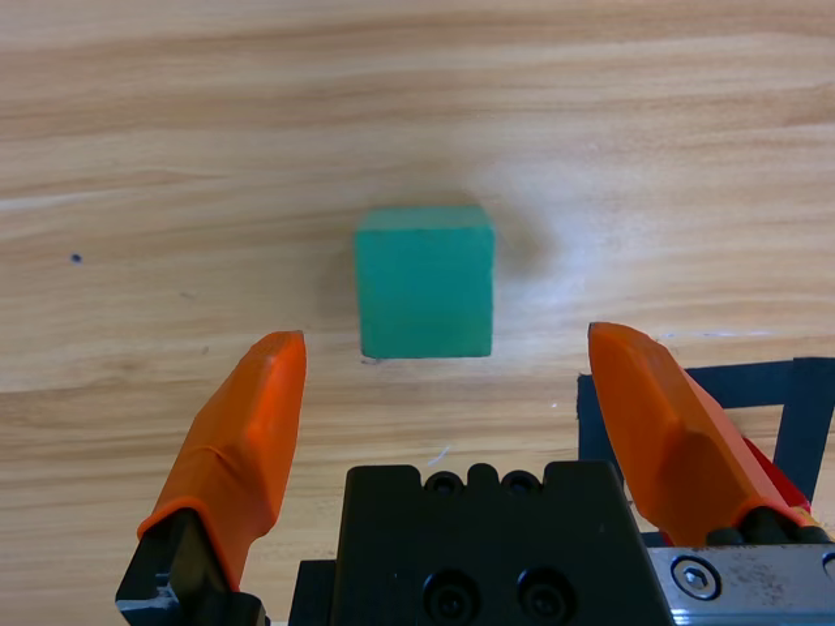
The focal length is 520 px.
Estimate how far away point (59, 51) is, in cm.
16.8
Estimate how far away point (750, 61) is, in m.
0.162
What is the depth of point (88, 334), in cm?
20.5
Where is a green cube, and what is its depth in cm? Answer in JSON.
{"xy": [425, 279], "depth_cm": 15.0}
